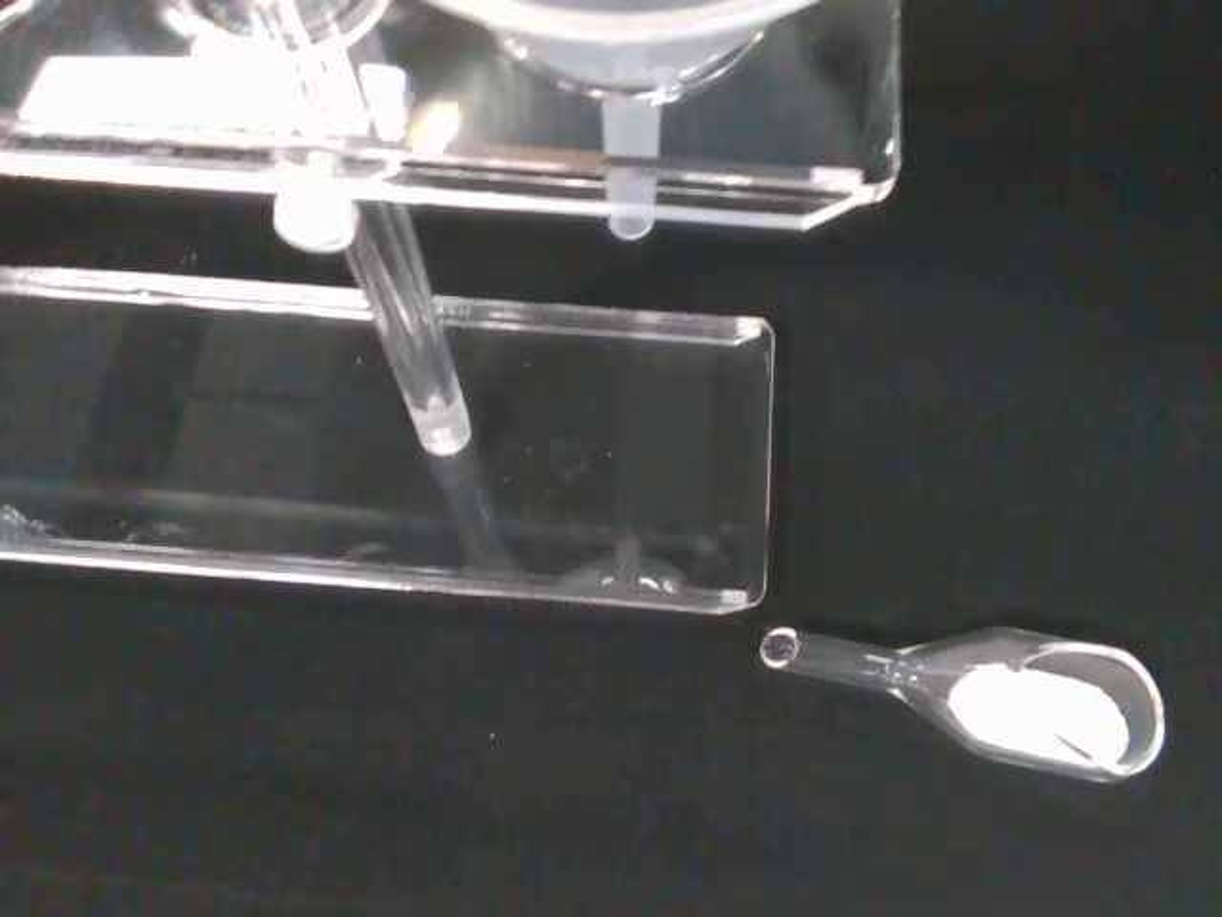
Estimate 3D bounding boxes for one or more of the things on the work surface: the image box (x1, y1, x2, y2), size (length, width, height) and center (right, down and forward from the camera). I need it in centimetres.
1. glass weighing funnel: [760, 627, 1165, 781]; [10.8, 3.4, 1.6]; [9.7, 6.4, 32.1] cm

